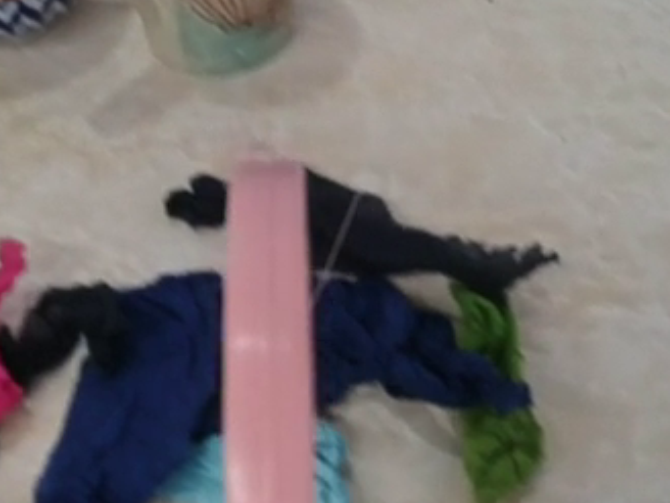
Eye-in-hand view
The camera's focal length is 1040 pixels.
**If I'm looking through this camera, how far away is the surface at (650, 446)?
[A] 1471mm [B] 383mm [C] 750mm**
B

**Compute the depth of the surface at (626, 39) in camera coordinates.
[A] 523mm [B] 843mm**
A

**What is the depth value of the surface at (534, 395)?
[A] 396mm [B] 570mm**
A

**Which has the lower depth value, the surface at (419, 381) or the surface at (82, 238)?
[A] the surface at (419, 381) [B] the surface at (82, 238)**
A

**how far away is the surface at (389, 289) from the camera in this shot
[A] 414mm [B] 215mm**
A

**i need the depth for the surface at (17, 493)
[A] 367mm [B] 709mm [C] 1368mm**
A

